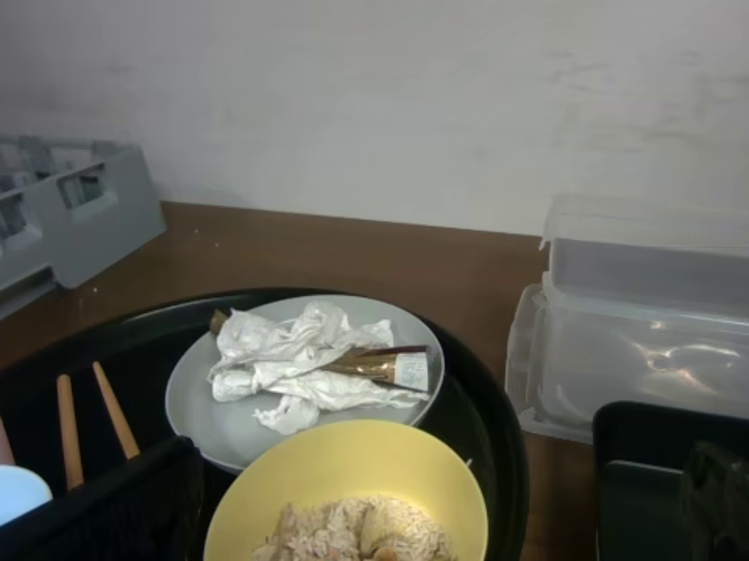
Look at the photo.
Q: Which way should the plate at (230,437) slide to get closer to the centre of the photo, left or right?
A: right
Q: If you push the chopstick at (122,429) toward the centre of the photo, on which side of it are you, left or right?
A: left
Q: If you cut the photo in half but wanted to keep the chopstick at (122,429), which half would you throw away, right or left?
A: right
